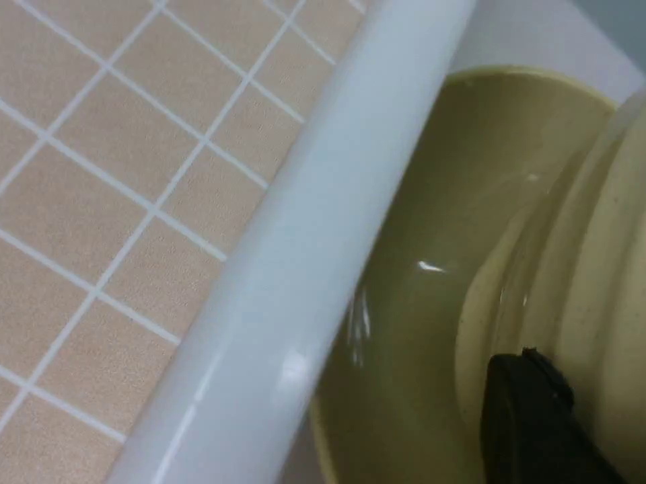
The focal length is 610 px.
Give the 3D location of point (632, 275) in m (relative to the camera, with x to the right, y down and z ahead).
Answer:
(0.045, 0.005, 0.089)

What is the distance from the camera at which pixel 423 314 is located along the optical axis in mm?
269

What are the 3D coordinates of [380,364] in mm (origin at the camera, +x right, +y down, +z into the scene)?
(24, 50, 250)

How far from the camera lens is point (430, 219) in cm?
26.0

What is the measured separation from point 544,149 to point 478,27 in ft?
0.526

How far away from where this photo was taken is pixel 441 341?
0.270m

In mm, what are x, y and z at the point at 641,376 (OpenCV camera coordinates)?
(44, 19, 85)

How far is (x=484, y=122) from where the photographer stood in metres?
0.237

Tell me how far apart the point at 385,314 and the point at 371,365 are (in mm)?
23

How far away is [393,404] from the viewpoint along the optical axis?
246mm

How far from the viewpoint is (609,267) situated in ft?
0.309

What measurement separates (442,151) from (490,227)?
0.184 ft

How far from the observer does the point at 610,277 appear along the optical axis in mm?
93

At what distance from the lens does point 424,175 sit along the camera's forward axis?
0.238 metres

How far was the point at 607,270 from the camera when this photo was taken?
9.5 centimetres

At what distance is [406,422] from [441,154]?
109 millimetres
